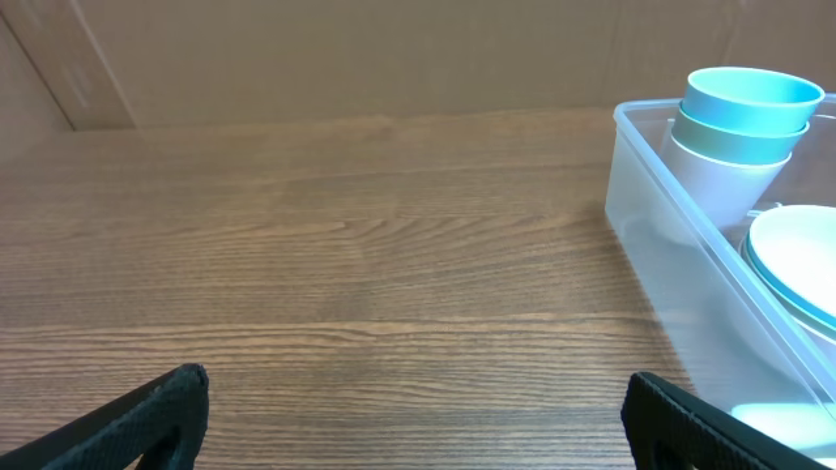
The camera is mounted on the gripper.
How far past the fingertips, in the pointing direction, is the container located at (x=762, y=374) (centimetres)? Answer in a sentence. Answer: Along the gripper's pointing direction, the container located at (x=762, y=374) lies ahead of the fingertips by 7.6 cm.
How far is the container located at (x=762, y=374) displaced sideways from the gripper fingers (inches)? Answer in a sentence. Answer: To line the gripper up with the container located at (x=762, y=374), it needs to move 6.3 in right.
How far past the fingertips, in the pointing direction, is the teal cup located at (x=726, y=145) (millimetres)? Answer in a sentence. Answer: Measured along the approach axis, the fingertips are short of the teal cup located at (x=726, y=145) by 204 mm.
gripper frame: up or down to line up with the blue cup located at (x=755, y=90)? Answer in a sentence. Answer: In the gripper frame, pointing straight at the blue cup located at (x=755, y=90) requires the gripper to move up.
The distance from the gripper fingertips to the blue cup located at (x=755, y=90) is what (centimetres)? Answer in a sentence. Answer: The blue cup located at (x=755, y=90) lies roughly 34.2 cm from the fingertips.
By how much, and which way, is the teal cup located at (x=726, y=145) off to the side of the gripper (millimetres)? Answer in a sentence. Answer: Laterally, the teal cup located at (x=726, y=145) lies away from the gripper tips by 202 mm right.
